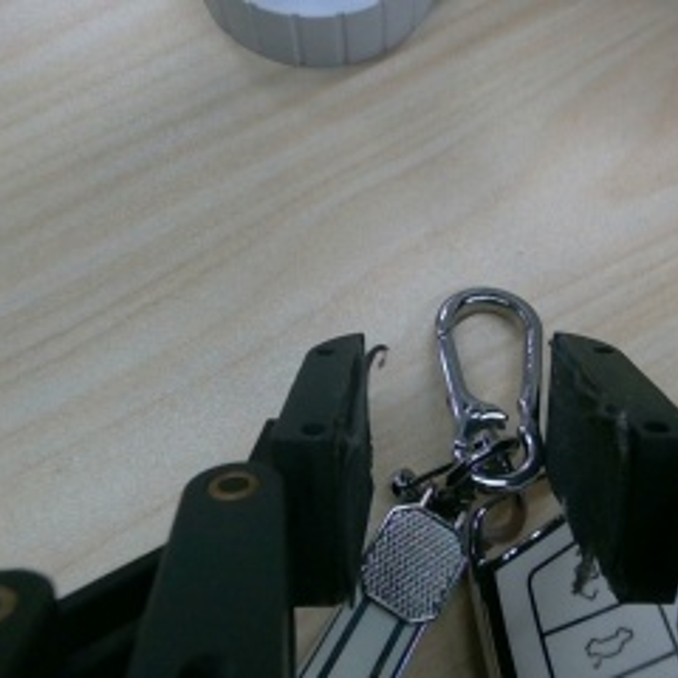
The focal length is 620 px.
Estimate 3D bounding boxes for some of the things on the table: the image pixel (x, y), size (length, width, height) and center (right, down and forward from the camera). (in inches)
1. silver carabiner keychain: [492, 461], [1.4, 0.8, 0.6], [1.1, 0.4, 4.6] in

